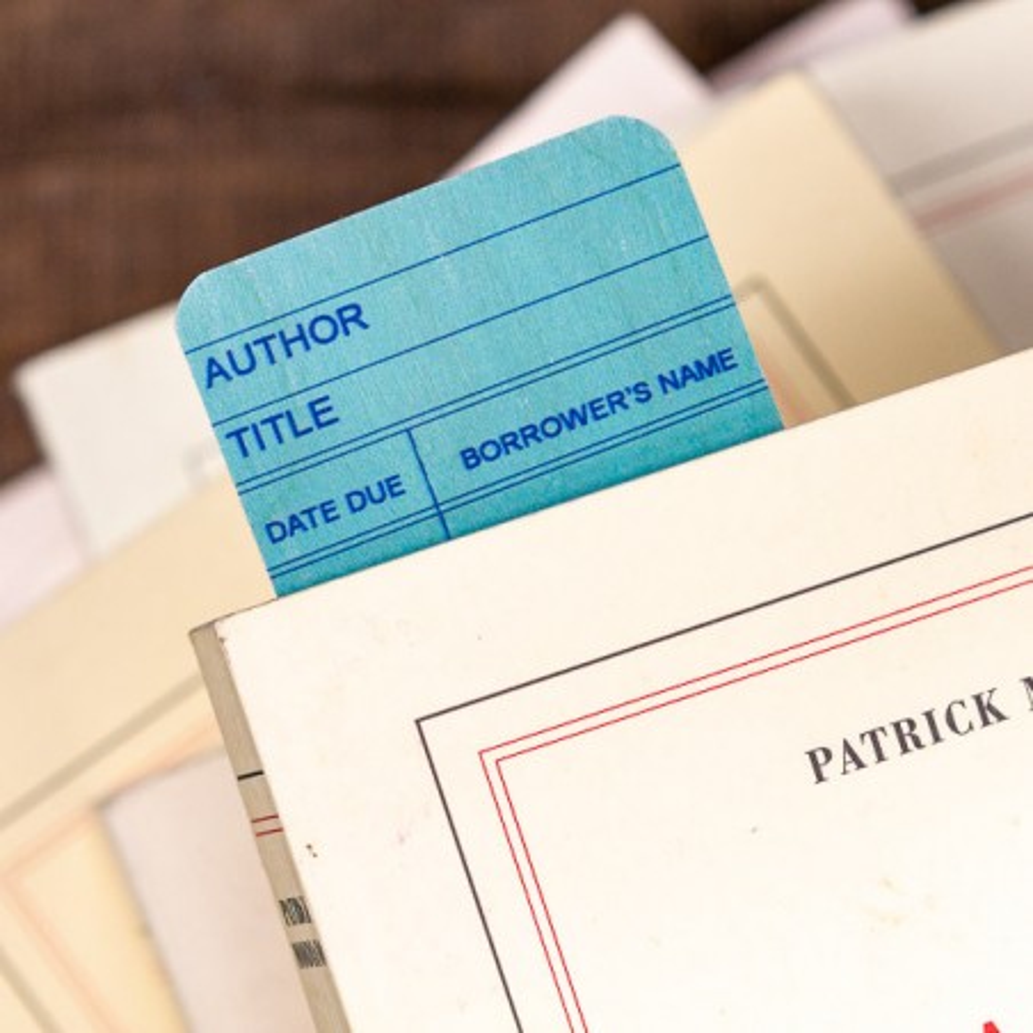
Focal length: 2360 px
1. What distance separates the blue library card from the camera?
0.341 m
